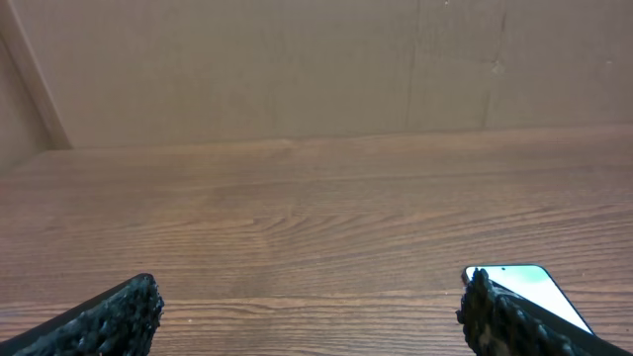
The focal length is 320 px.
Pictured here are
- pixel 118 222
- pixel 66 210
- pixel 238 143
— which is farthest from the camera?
pixel 238 143

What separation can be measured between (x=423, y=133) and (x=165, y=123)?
19.75 inches

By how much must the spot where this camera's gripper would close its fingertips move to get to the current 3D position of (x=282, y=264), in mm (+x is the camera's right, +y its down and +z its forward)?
(-36, 56, 243)

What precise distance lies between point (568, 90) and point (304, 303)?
61.3 cm

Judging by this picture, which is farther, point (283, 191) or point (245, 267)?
point (283, 191)

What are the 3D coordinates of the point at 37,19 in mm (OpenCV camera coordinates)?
(-480, -275, 546)

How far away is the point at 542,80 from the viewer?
571 millimetres

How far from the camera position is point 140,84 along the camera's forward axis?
0.593 meters

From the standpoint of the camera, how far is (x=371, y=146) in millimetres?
576

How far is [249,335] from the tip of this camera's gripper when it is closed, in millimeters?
206

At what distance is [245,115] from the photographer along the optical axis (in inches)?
24.22

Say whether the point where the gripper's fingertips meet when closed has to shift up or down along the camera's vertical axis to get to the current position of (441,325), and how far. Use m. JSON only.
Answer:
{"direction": "down", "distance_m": 0.087}

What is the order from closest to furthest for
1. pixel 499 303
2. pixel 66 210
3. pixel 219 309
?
pixel 499 303 < pixel 219 309 < pixel 66 210

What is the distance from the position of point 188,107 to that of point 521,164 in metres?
0.584

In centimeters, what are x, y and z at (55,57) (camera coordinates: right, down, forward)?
(-47.3, -22.1, 57.5)

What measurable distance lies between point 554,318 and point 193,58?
0.620m

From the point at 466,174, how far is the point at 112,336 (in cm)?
48.3

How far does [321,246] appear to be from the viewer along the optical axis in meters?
0.357

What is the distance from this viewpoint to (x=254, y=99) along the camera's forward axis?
0.600m

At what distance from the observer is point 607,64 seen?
0.555 meters

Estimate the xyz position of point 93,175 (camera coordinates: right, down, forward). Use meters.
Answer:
(-0.388, -0.007, 0.552)

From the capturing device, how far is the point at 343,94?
591 mm

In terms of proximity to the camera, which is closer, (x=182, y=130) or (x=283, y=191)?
(x=283, y=191)

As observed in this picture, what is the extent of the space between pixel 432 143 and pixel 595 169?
0.234 m

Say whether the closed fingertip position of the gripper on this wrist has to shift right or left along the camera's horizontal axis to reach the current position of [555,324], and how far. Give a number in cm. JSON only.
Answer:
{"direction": "right", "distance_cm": 5.1}

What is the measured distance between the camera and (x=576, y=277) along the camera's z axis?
299 mm

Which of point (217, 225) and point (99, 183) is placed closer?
point (217, 225)
